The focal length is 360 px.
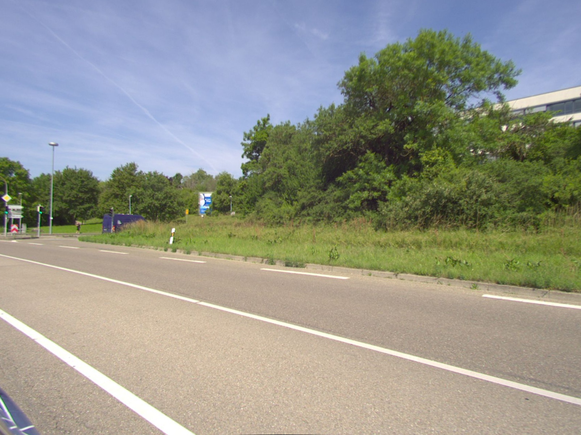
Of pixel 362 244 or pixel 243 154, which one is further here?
pixel 243 154

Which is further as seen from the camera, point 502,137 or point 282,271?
point 502,137

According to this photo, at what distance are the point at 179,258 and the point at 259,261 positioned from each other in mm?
4182

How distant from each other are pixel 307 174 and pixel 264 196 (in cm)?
454

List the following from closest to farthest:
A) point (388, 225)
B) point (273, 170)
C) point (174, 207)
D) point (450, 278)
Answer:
point (450, 278)
point (388, 225)
point (273, 170)
point (174, 207)

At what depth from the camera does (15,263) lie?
45.4 ft

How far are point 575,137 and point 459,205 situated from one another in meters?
8.59

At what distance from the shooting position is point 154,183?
68.4m

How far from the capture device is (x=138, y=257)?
1565cm

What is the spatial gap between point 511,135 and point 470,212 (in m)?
6.94

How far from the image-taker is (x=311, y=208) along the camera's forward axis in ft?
81.2

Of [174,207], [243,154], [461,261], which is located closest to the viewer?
[461,261]

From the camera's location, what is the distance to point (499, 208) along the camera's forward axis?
15037 millimetres

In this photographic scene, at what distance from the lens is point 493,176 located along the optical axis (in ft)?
49.8

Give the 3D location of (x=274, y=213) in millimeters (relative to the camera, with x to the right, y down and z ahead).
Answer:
(-1158, -297, 26714)

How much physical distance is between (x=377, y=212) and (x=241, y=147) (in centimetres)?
2582

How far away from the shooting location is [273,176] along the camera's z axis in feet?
101

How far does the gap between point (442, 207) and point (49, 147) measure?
5035 cm

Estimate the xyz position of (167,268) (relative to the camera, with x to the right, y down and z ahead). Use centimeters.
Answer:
(-397, 159, 1160)

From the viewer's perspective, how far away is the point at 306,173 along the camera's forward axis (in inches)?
1154

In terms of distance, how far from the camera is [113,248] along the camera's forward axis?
21095mm

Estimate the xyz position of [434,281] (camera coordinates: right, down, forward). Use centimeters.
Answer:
(323, 140, 817)

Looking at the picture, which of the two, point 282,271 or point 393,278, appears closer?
point 393,278
